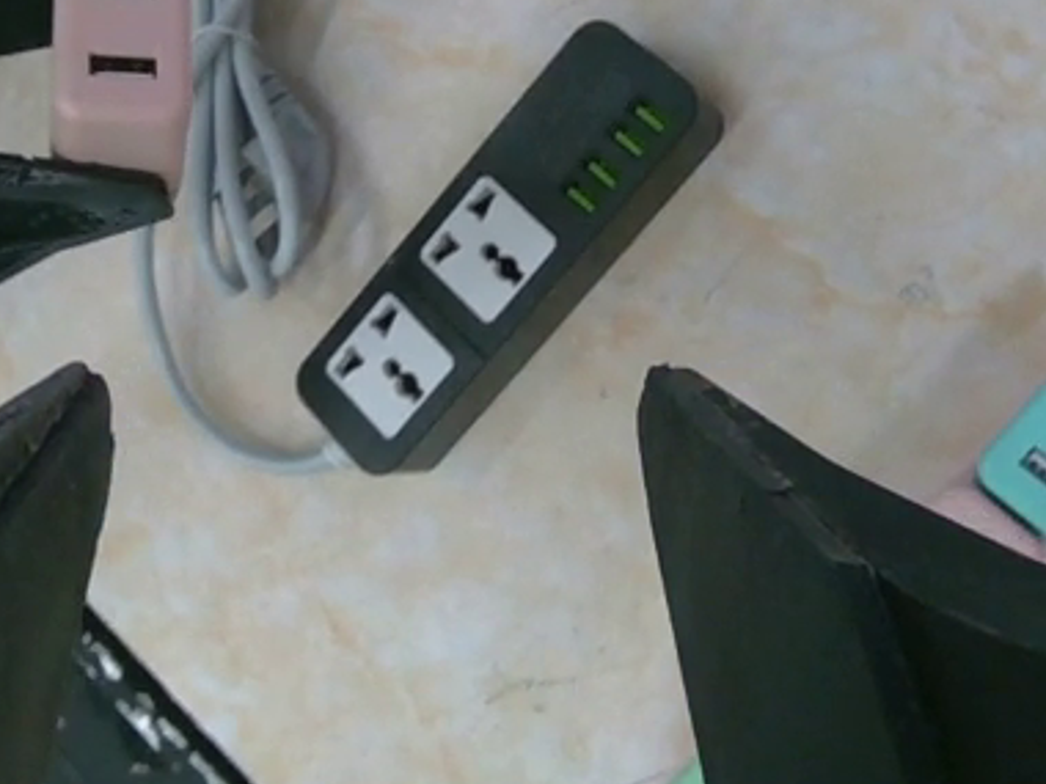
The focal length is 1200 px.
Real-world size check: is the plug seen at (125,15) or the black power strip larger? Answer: black power strip
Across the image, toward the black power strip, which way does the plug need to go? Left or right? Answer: right
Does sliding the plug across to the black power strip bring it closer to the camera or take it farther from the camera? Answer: farther
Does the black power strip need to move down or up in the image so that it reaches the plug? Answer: up
